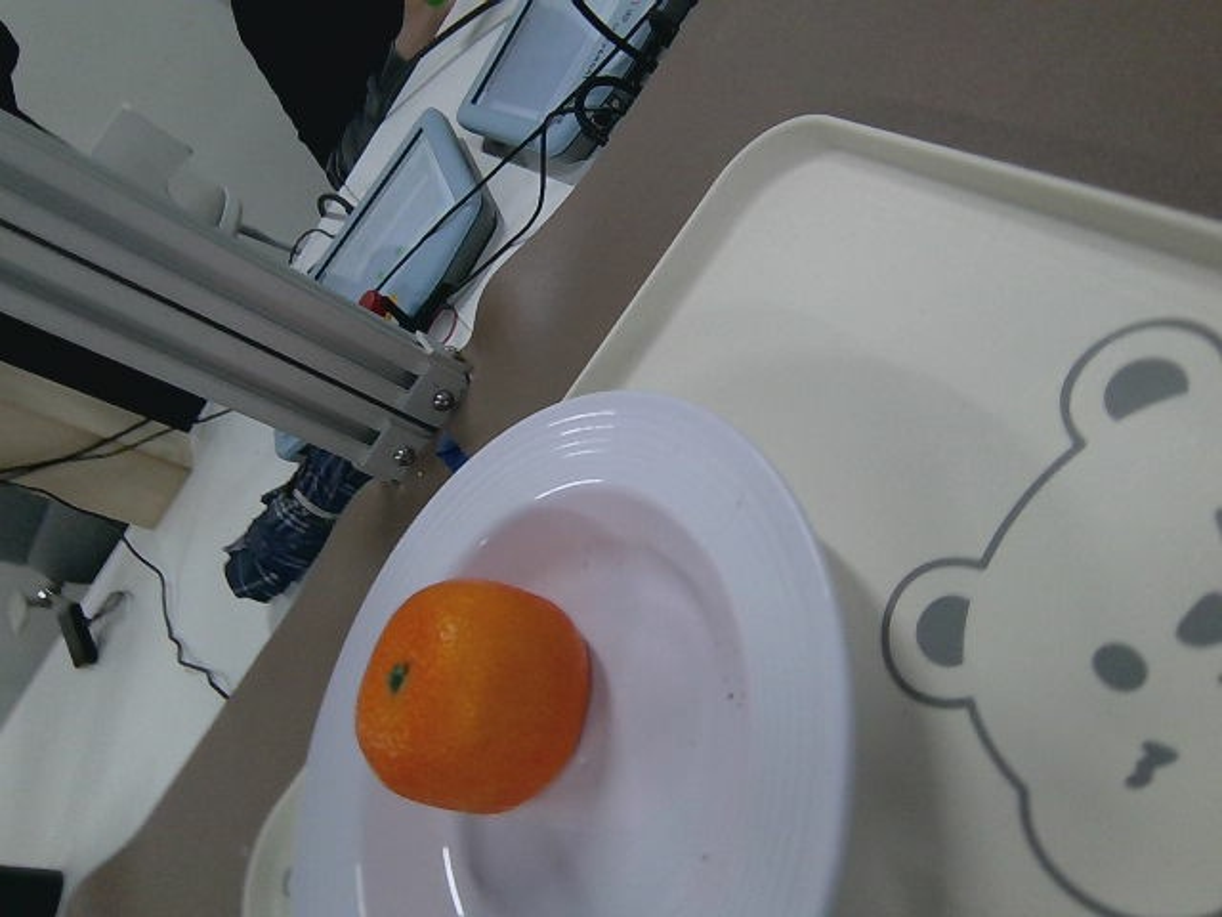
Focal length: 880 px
[request] How wide does the orange measure? Round it.
[reply] roughly 0.07 m
[request] What depth does the camera see the orange at? Round it.
[reply] I'd estimate 0.25 m.
